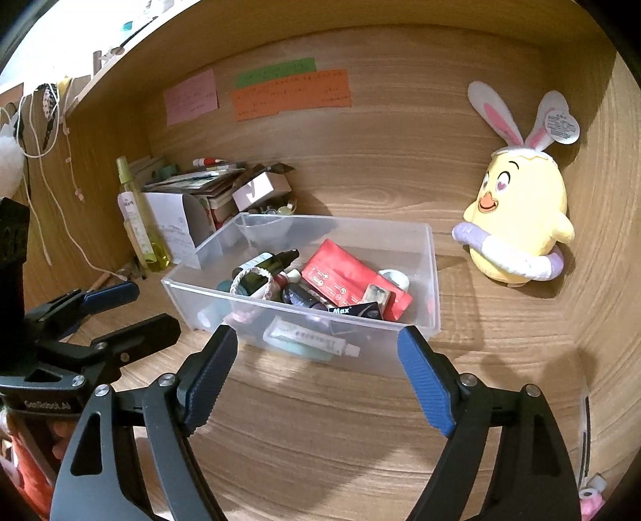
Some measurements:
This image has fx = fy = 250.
* **farther item, the spot at (167, 191) vs the spot at (127, 392):** spot at (167, 191)
* **the spot at (497, 336) to the spot at (291, 204) dist (centimetres):** 34
* **estimated 3D distance, the spot at (167, 191) to the spot at (172, 330) (centimetres):** 30
* **viewer distance to the spot at (497, 336) (centimetres):** 20
